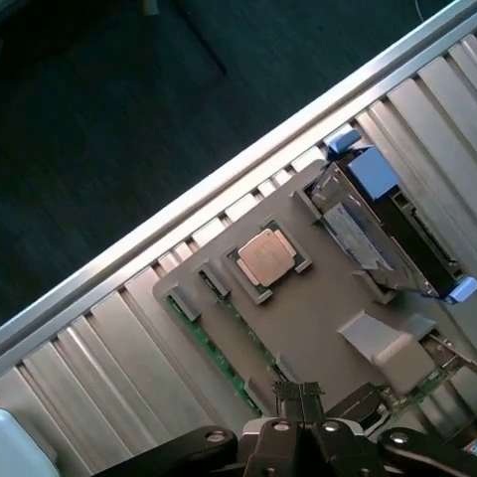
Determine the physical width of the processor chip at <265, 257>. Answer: approx. 5.1 centimeters
